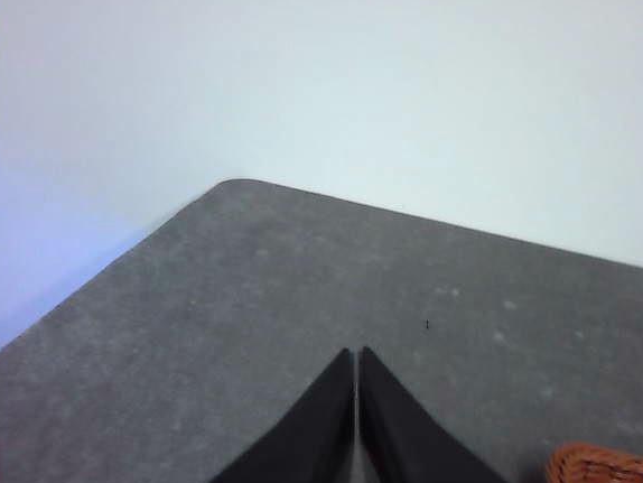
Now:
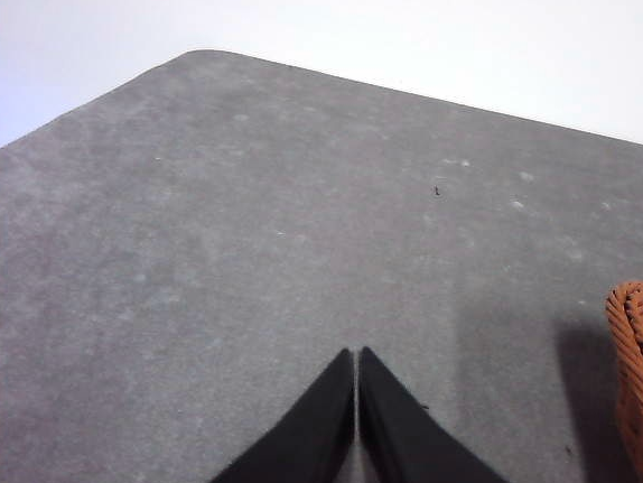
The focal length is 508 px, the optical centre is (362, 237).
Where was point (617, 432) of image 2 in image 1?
out of view
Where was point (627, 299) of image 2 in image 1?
[562, 462]
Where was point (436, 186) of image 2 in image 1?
[427, 319]
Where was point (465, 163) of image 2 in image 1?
[455, 292]
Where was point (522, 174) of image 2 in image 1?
[506, 302]
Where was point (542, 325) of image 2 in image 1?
[508, 467]
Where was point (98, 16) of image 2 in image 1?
[144, 149]
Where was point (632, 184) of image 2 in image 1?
[607, 309]
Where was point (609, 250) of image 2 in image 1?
[577, 385]
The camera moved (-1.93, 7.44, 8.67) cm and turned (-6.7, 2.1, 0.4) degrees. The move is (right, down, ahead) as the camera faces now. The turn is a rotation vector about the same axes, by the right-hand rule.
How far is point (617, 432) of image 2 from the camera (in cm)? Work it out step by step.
Match in image 1: out of view, so can't triangulate
Estimated depth ≈ 27.8 cm
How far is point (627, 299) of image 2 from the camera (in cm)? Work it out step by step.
Match in image 1: (562, 462)
Lens distortion: small
Corrected for the turn = (562, 462) rotated by (6.7, -2.1, -0.4) degrees = (534, 390)
Shift in x = 534 − 627 = -93 px
Pixels from centre = 534 − 362 = 172 px
Depth = (focal length × move right − pixels from centre × move ahead) / shift = (508 × (-1.93) − 172 × 8.67) / (-93) = (-980.44 − 1491.24) / (-93) = -2471.68 / (-93) = 26.6 cm
